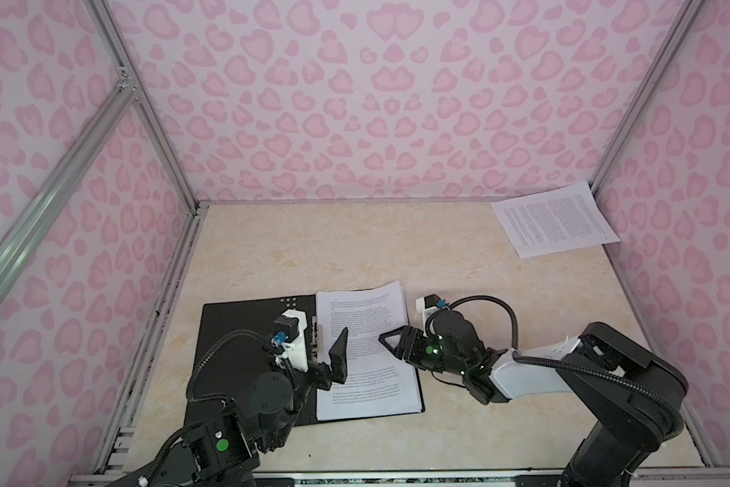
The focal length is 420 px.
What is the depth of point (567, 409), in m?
0.855
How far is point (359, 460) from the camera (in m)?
0.804
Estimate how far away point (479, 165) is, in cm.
118.5
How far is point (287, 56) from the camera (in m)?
0.942
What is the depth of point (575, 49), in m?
0.935
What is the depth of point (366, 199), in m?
1.262
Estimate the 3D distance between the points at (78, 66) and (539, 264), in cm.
112.1
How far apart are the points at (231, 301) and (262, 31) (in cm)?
62.7
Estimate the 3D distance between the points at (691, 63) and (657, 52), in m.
0.079
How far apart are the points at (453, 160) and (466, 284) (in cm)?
35.5
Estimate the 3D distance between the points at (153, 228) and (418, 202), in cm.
72.7
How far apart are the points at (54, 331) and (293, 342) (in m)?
0.482
